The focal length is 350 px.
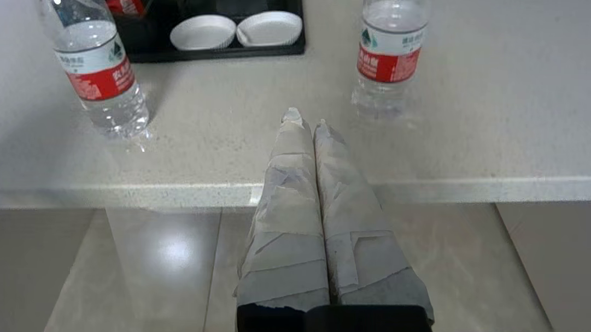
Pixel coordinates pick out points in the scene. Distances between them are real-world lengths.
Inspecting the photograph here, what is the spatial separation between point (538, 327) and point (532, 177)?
96.8cm

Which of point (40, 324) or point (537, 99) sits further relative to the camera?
point (40, 324)

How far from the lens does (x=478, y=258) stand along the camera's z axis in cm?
119.8

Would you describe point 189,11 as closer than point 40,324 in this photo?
Yes

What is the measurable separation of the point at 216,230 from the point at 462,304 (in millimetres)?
841

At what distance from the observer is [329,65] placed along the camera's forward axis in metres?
0.479

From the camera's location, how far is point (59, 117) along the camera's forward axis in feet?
1.374

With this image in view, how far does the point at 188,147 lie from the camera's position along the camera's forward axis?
0.388 meters

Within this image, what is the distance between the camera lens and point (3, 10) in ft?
1.957

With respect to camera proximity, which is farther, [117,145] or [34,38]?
[34,38]

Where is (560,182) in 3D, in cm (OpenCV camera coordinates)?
(25.9, 1.6, 35.3)

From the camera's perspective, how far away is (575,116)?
404 millimetres

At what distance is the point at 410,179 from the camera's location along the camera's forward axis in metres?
0.352

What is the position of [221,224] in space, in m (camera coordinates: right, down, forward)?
(-0.273, 0.216, 1.290)

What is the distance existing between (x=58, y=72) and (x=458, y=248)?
4.030ft

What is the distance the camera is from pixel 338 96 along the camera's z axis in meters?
0.438

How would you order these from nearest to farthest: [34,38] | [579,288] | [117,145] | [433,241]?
1. [117,145]
2. [34,38]
3. [579,288]
4. [433,241]

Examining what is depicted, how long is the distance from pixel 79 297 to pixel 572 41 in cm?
141.3

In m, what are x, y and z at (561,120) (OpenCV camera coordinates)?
(0.296, -0.051, 0.401)

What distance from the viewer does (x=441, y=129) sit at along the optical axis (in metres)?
0.398

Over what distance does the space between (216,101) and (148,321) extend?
36.87 inches

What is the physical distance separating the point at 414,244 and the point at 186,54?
40.20 inches

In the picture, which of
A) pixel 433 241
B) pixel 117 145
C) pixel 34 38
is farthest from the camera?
pixel 433 241
